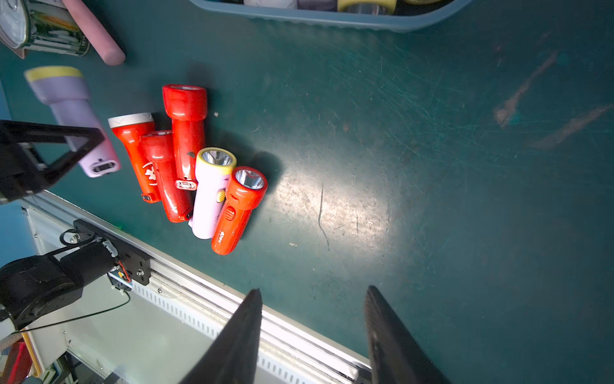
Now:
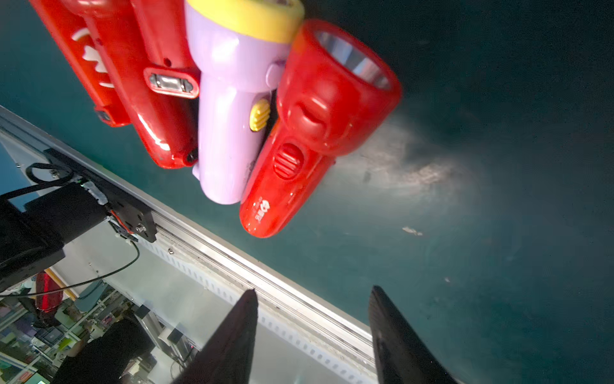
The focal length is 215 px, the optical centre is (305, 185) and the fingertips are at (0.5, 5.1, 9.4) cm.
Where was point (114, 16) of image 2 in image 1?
[166, 162]
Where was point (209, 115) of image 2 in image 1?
[199, 197]
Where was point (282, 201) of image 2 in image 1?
[230, 231]
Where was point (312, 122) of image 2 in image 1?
[236, 200]
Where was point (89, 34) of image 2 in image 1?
[150, 165]
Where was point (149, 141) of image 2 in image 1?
[168, 209]
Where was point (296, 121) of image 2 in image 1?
[231, 199]
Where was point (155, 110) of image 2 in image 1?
[175, 195]
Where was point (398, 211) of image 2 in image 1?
[285, 234]
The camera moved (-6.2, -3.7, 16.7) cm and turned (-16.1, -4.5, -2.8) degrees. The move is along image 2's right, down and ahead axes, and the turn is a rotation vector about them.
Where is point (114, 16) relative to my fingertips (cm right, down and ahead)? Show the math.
Same point in image 1: (166, 162)
Lens distortion: small
Without the rotation = (166, 162) rotated by (16.1, 4.5, 2.8) degrees = (182, 93)
Disparity in y = 93 - 16 = 77 px
Pixels from centre = 93 - 185 = -92 px
Depth = (focal length × move down - pixels from centre × move ahead) / disparity = (215 × (-3.7) - (-92) × 16.7) / 77 = (-795.5 - (-1536.4)) / 77 = 740.9 / 77 = 9.6 cm
Right of the camera ≈ -8.5 cm
Down from the camera ≈ -7.1 cm
From the fingertips = (right, down, depth) - fingertips = (-8.5, -7.1, 9.6) - (0.5, 5.1, 9.4) = (-9.0, -12.2, 0.2) cm
Would closing now pinch that exact spot? no
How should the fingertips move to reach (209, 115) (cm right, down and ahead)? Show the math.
Same point in image 1: (199, 197)
Lens distortion: small, but non-square pixels can throw off triangulation
Depth by eye ≈ 11.0 cm
Right of the camera ≈ -4.9 cm
Down from the camera ≈ -3.4 cm
From the fingertips = (right, down, depth) - fingertips = (-4.9, -3.4, 11.0) - (0.5, 5.1, 9.4) = (-5.4, -8.5, 1.6) cm
Would closing now pinch that exact spot? no
